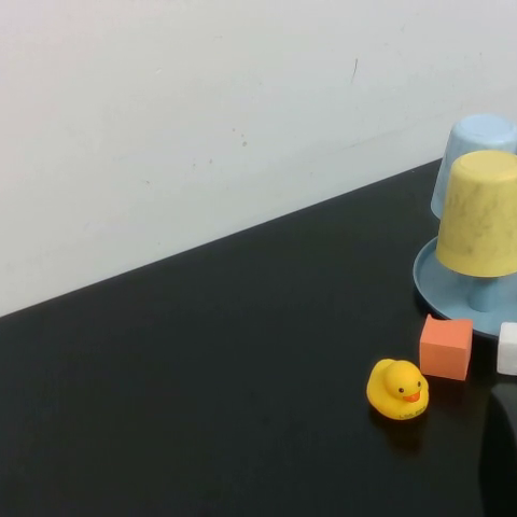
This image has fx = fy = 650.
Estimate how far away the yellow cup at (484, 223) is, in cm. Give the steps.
Actual span ≈ 10.9 cm
Edges: (484, 151), (484, 277)
Span in the image = 277 - 151 = 126 px
Distance from the camera = focal length * actual span / span in the image = 650 * 10.9 / 126 = 56.2 cm
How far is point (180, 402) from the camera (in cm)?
55.8
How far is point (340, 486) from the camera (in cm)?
47.5
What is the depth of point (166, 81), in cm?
65.0
